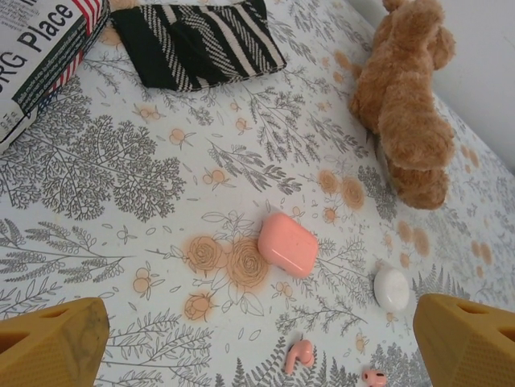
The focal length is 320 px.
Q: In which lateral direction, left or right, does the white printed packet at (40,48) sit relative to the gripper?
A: left
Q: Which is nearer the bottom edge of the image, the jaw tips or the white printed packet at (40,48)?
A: the jaw tips
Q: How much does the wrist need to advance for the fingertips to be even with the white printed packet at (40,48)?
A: 13.3 cm
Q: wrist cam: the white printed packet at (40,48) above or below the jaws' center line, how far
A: up by 7.0 cm
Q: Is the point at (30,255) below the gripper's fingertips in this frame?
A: no
